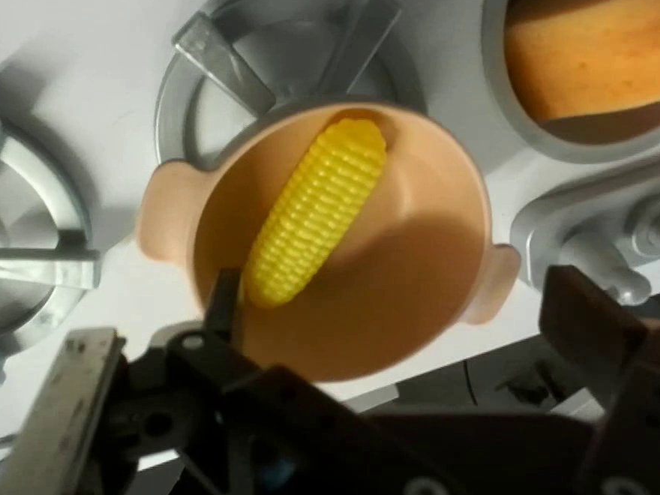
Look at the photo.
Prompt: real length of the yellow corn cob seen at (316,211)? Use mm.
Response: I'd say 91 millimeters.

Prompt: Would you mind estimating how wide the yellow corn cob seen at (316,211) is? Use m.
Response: I'd say 0.031 meters.

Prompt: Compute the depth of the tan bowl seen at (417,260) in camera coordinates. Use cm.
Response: Approximately 24.5 centimeters.

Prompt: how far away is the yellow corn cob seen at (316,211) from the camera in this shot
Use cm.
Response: Depth: 21.5 centimeters.

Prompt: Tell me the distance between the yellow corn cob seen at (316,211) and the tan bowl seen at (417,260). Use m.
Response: Looks like 0.059 meters.

